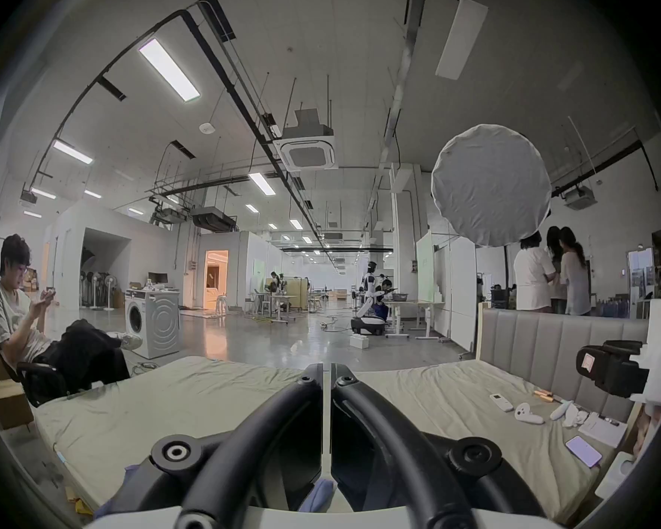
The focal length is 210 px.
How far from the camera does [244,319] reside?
19.030 feet

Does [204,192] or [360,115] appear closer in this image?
[360,115]

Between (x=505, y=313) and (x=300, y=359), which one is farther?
(x=300, y=359)

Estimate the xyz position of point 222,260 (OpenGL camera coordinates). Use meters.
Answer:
(-4.039, 0.195, -7.293)

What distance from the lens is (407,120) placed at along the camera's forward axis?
14.562ft

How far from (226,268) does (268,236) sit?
2207mm

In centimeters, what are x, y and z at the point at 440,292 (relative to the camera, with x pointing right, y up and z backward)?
(221.6, -53.9, -389.4)

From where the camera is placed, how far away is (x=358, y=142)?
5.592 m

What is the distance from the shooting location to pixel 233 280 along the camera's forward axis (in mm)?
7038

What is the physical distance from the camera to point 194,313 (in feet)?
19.143

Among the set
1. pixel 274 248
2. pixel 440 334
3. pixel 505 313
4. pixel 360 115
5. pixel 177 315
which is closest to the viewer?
pixel 505 313

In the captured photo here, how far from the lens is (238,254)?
7205 millimetres

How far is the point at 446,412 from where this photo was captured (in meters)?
0.605

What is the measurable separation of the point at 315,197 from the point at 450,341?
7299 mm

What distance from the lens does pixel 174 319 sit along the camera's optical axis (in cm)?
224.6

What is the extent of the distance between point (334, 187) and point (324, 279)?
3634 mm

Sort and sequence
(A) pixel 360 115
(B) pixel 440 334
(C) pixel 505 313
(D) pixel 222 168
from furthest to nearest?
(D) pixel 222 168, (A) pixel 360 115, (B) pixel 440 334, (C) pixel 505 313

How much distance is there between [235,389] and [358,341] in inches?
107.45

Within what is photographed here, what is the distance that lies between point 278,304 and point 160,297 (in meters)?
4.113

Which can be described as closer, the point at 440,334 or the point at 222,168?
the point at 440,334

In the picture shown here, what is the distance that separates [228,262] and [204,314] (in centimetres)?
217.4

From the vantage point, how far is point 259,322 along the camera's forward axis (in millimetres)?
5509

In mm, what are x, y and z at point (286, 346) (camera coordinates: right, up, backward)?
(-765, -1408, -3438)
